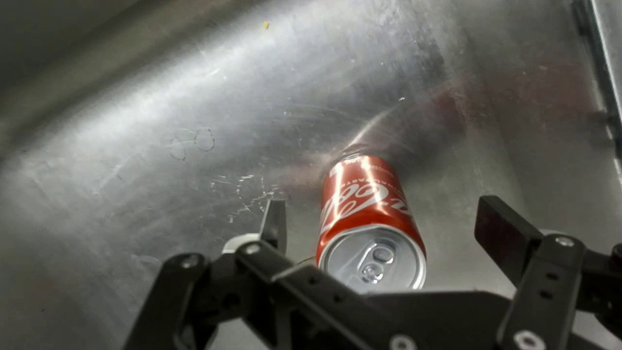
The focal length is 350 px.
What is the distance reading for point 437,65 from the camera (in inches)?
9.37

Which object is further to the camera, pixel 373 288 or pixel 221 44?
pixel 221 44

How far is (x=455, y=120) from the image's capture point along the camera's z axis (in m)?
0.251

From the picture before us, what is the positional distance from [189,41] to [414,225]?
189 millimetres

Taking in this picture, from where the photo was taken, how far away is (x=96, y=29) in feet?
0.740

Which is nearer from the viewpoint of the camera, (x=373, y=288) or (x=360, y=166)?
(x=373, y=288)

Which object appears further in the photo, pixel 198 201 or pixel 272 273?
pixel 198 201

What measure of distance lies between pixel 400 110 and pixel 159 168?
7.42 inches

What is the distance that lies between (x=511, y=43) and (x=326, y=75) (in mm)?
121

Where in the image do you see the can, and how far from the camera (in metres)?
(365, 202), 0.193 metres

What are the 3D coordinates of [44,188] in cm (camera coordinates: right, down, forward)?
(-21.2, 1.4, 28.0)

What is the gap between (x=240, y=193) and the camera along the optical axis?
0.282 meters

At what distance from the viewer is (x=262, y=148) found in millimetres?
269

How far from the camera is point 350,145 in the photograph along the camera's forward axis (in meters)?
0.265

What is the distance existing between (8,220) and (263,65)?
0.738 ft

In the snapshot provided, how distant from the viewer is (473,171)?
26.3 centimetres

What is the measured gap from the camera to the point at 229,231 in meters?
0.295

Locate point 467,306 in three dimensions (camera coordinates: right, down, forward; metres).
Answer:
(0.038, 0.034, 0.089)
